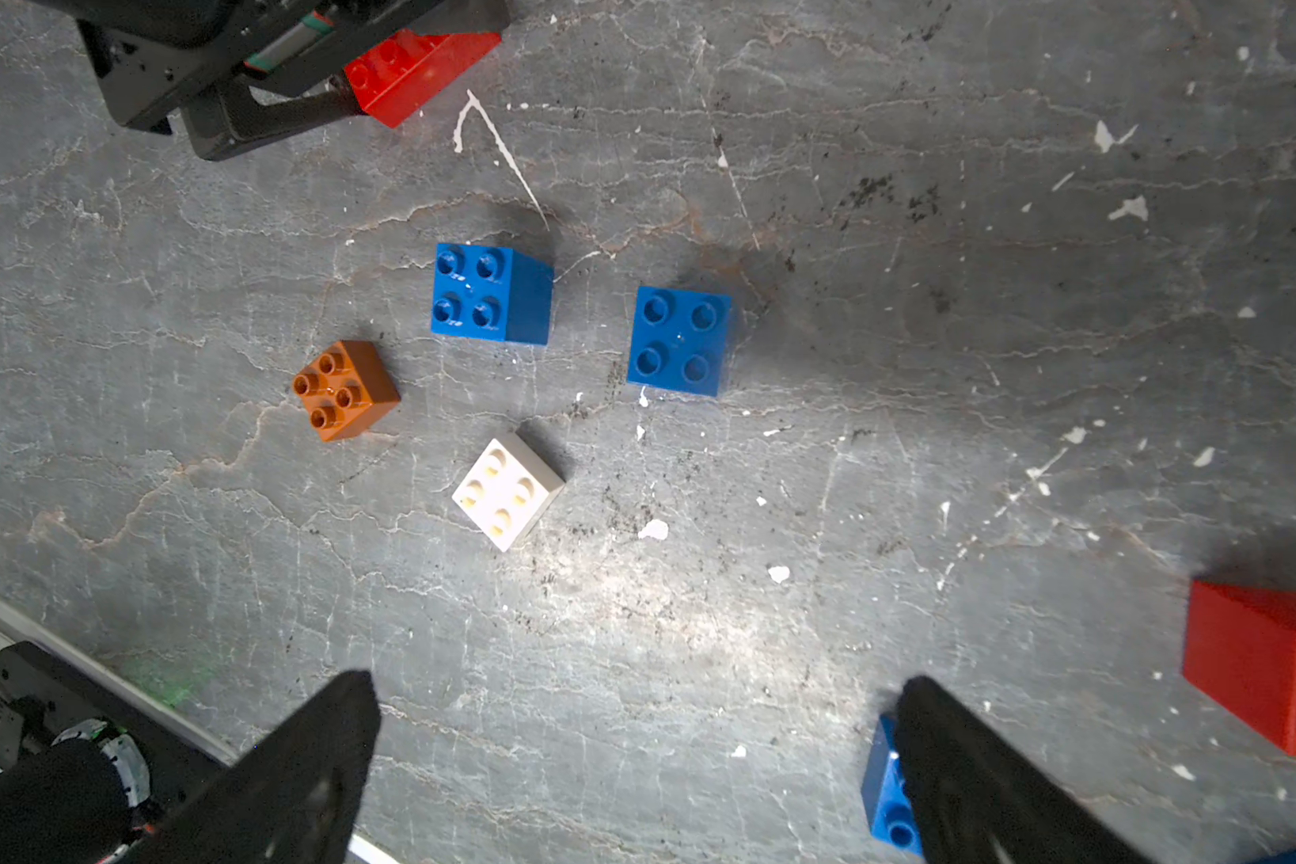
Q1. Should the white square brick at (509, 485) go down or up in the frame in order to reach the blue lego brick at (493, 287)?
A1. Up.

Q2. With the gripper camera view in mind, would the white square brick at (509, 485) be narrower than 0.84 inches? Yes or no?
A2. No.

